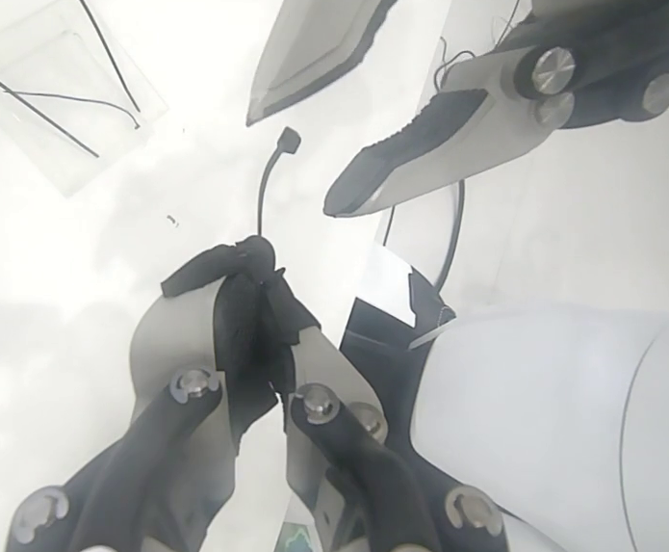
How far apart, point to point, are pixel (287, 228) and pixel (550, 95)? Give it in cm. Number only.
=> 31.9
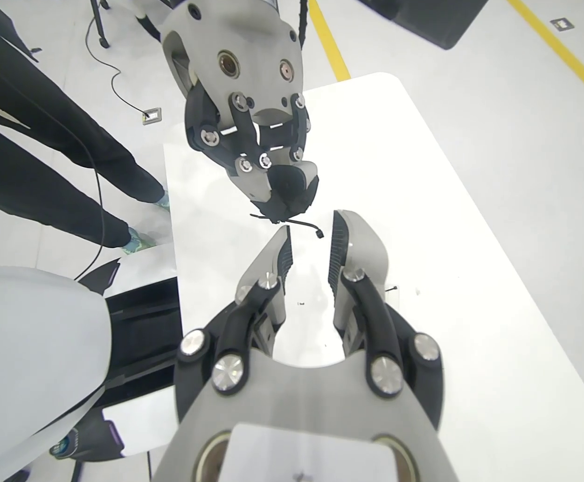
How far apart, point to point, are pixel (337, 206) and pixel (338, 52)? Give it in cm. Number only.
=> 169.1
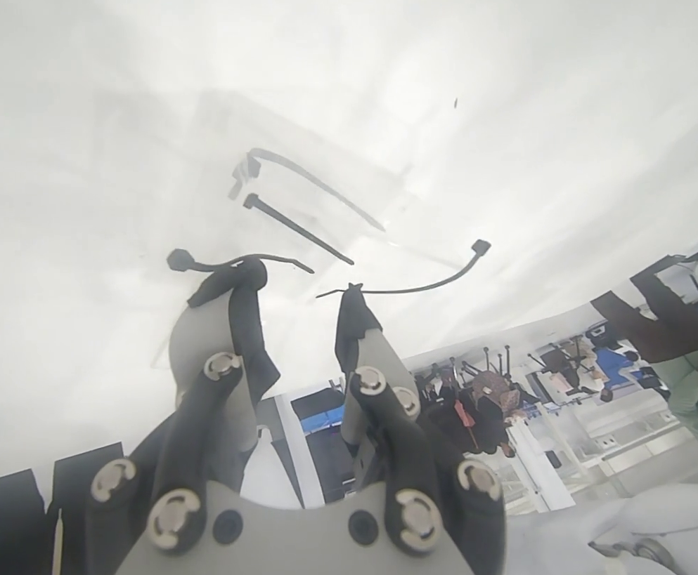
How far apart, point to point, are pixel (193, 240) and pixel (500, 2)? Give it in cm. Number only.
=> 12.9
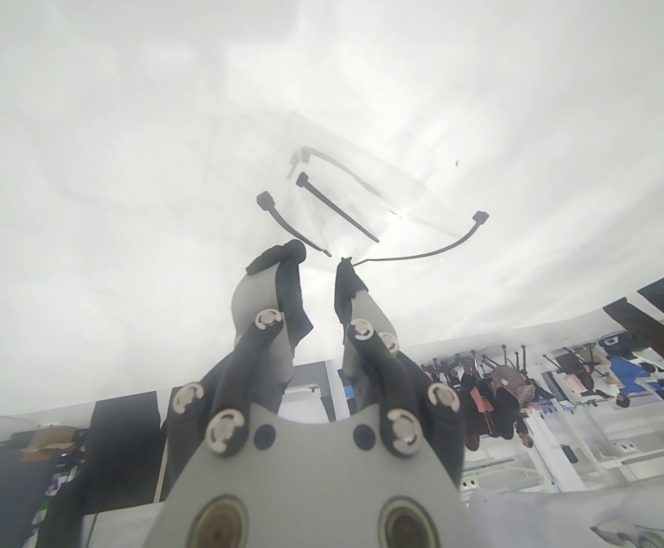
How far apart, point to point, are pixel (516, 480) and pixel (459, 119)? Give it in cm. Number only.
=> 690.7
